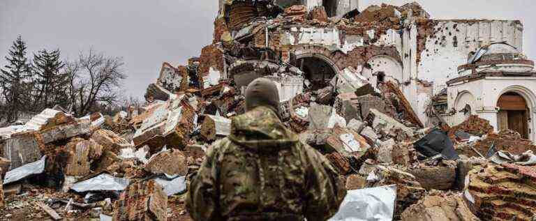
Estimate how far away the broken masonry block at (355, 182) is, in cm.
527.3
